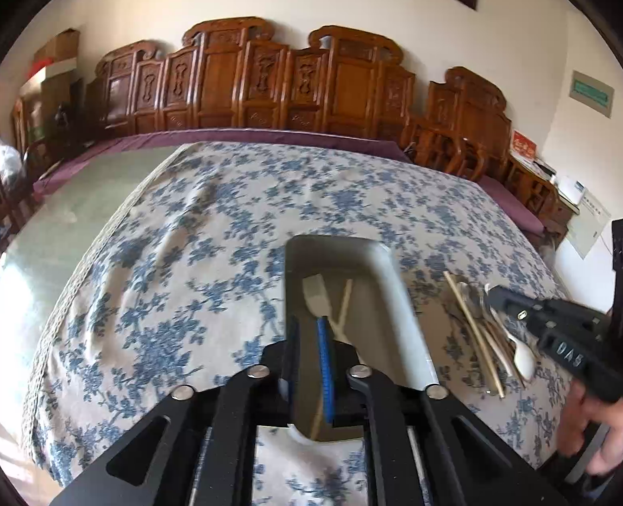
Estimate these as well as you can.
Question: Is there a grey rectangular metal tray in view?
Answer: yes

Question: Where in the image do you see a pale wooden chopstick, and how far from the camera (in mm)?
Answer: x=342, y=306, 272 millimeters

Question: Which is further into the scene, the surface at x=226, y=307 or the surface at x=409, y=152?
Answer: It's the surface at x=409, y=152.

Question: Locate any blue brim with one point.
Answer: This photo doesn't show any blue brim.

